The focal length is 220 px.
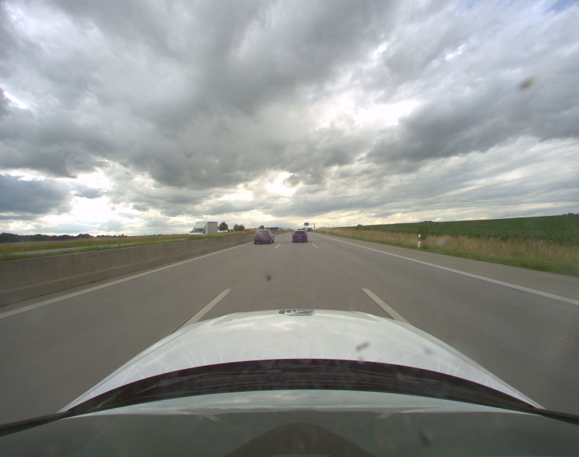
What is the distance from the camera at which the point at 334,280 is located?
6.28 m

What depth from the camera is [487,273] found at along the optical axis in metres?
7.04

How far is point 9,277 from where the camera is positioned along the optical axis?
474 centimetres

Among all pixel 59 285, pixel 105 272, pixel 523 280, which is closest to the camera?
pixel 59 285

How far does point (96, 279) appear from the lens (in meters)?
6.70

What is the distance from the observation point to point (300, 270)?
8007mm

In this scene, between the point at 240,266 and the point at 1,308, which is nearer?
the point at 1,308

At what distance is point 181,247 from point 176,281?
6.10m

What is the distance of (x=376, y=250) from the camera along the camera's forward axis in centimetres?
1512

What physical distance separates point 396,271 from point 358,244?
13269 mm

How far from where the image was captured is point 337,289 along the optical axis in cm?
538

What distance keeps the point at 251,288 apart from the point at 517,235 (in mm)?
31509

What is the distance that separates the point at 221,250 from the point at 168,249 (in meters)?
5.81

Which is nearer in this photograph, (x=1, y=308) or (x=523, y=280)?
(x=1, y=308)

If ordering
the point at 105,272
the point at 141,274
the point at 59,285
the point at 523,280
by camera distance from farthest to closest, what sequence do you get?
the point at 141,274 → the point at 105,272 → the point at 523,280 → the point at 59,285

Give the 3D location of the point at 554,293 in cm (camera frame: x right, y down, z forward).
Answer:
(580, 145, 481)

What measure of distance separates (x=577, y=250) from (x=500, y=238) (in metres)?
10.2

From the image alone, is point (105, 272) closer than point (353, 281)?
No

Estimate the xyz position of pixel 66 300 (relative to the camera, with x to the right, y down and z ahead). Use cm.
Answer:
(-510, 164, 487)

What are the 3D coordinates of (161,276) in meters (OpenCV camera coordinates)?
(-4.45, 1.64, 7.31)

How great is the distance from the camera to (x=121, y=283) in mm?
6420

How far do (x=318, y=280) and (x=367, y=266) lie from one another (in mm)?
3072

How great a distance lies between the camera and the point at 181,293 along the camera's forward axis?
532cm
